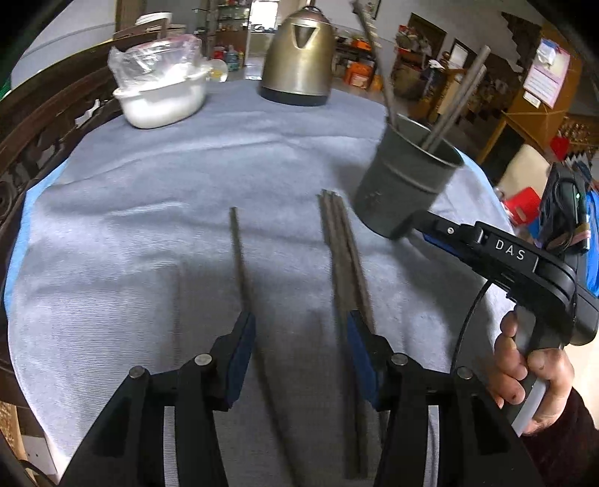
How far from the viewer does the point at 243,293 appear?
16.4 cm

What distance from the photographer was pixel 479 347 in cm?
16.5

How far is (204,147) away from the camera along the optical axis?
26.1 centimetres

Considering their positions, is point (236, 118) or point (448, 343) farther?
point (236, 118)

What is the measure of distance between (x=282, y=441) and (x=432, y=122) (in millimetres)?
3392

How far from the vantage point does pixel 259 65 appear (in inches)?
118.00

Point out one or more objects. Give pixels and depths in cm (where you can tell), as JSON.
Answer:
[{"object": "kettle", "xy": [298, 56]}, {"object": "grey cloth", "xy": [150, 244], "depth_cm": 16.9}, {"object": "holder", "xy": [406, 180], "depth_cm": 16.3}, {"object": "white bowl", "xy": [161, 101], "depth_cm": 24.8}]

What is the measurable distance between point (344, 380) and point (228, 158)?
0.855 feet

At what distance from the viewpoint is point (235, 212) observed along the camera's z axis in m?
0.205

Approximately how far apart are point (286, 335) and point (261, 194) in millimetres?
141

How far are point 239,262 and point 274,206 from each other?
7.0 cm

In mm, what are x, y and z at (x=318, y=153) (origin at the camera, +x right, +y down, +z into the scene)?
(26, -139, 286)

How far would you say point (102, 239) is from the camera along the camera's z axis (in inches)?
6.25

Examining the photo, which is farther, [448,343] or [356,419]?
[448,343]

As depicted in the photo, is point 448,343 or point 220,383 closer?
point 220,383

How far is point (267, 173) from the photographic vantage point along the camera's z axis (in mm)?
245

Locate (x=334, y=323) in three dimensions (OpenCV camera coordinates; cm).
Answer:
(2.6, 4.8, 16.3)

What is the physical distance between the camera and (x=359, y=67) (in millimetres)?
2805
